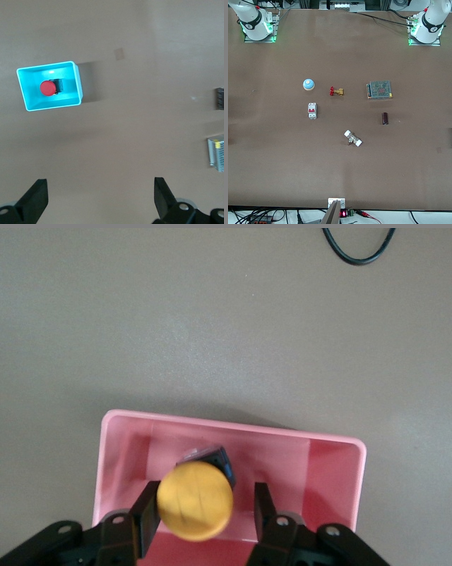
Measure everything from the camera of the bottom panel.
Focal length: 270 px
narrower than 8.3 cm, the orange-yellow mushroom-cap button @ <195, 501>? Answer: yep
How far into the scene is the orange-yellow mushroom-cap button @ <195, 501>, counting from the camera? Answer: Looks like 13 cm.
